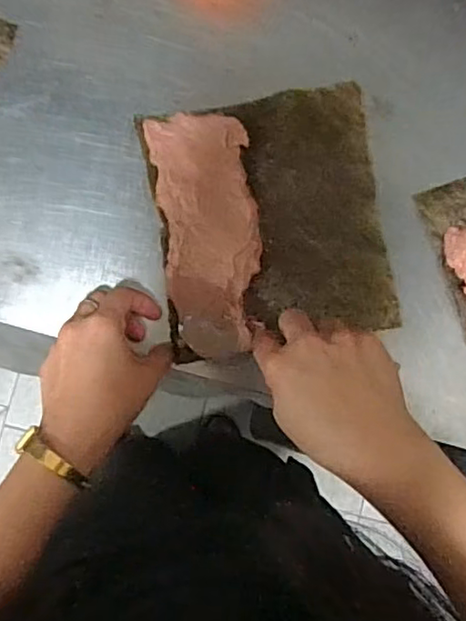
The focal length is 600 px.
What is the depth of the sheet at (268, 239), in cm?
47.6
